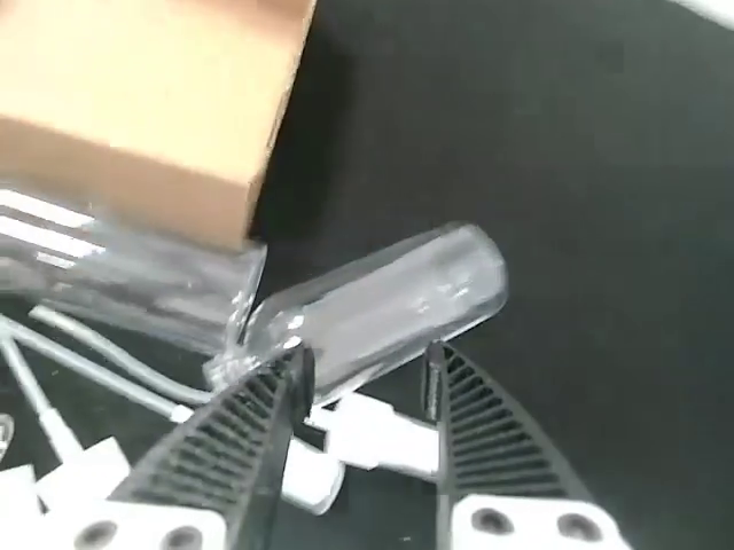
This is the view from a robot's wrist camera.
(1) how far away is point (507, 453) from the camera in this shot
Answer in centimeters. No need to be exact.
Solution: Roughly 9 centimeters
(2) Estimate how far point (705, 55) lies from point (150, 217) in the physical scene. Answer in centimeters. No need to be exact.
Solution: Roughly 36 centimeters
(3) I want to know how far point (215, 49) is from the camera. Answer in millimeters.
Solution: Roughly 242 millimeters
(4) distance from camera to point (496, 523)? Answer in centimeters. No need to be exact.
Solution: Roughly 8 centimeters
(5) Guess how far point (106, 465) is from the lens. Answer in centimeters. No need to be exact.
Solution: Roughly 16 centimeters
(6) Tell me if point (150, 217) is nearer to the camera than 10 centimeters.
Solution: Nope
